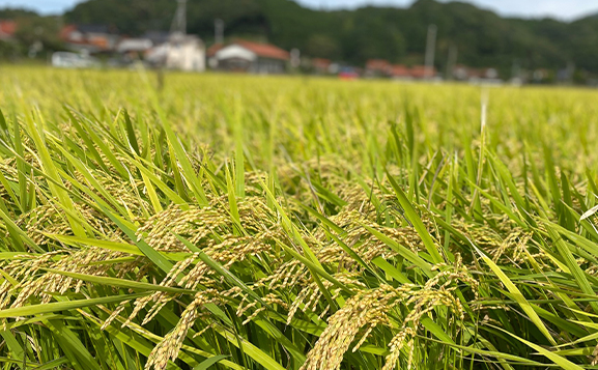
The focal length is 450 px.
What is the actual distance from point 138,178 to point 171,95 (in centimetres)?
373

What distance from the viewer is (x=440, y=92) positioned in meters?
9.59

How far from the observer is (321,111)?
12.7 ft

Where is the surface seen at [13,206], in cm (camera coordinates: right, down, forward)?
(-79, 6, 128)

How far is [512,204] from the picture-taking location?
1.45 m

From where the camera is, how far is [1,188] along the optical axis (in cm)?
131

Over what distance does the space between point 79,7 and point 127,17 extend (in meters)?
38.4

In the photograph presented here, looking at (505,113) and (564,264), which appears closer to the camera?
(564,264)

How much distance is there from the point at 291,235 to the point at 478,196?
652 millimetres

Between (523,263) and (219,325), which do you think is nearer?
(219,325)

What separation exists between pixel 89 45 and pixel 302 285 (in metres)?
67.9

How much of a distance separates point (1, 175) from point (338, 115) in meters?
3.09

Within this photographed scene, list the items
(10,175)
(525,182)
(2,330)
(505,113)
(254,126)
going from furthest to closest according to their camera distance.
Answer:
(505,113) > (254,126) > (525,182) > (10,175) > (2,330)

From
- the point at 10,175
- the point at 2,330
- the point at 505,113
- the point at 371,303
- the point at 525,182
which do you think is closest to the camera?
the point at 371,303

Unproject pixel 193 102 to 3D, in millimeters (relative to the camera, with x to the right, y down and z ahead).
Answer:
(-1078, -848, 4641)

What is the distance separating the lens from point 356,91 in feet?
28.2

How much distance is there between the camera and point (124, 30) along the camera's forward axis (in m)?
49.3

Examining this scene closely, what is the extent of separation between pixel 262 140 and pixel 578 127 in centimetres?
289

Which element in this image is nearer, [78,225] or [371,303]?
[371,303]

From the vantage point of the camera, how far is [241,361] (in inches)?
40.6

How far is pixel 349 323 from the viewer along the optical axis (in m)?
0.83

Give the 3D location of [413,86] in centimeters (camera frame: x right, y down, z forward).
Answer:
(339, -293, 1318)

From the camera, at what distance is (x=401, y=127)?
2.22 metres
